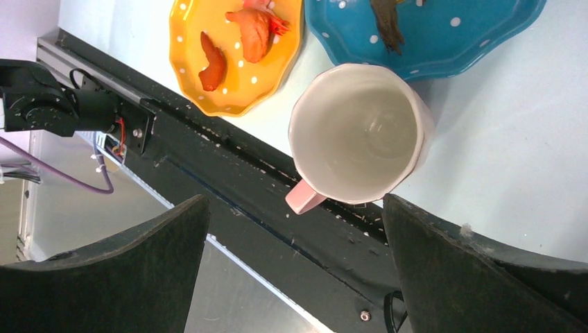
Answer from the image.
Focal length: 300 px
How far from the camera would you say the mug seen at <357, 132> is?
0.254m from the camera.
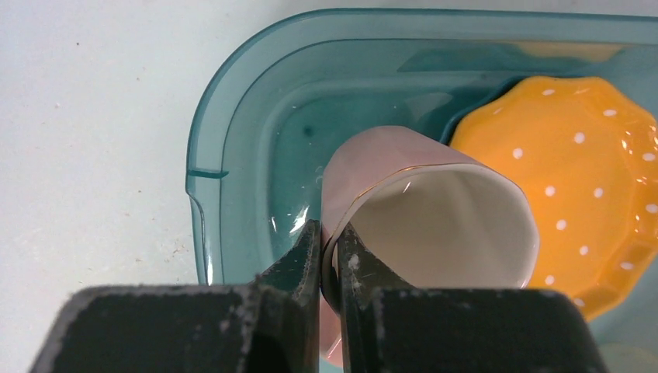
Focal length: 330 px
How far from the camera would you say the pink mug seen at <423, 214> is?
0.188m from the camera.
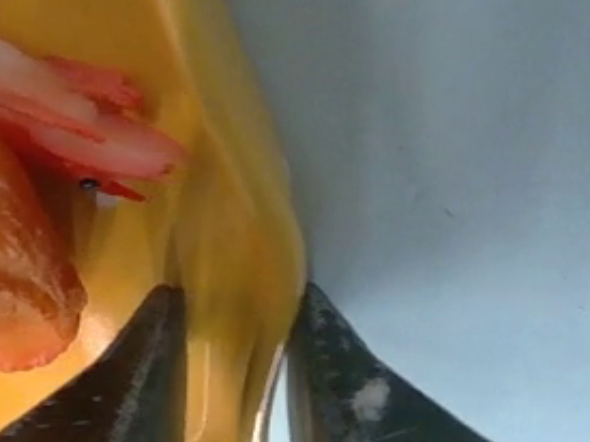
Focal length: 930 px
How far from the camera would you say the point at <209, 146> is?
0.130m from the camera.
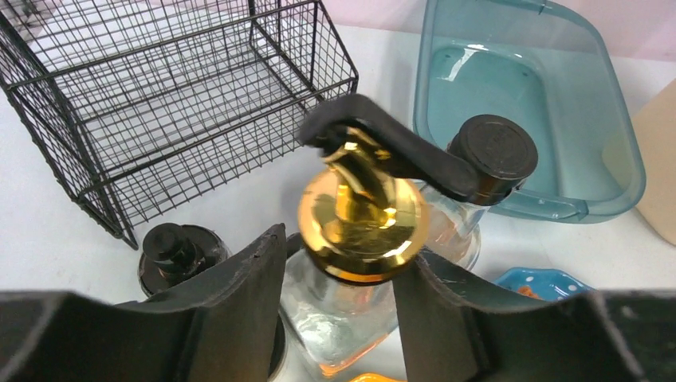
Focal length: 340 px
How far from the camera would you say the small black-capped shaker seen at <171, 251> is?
0.201m from the camera.
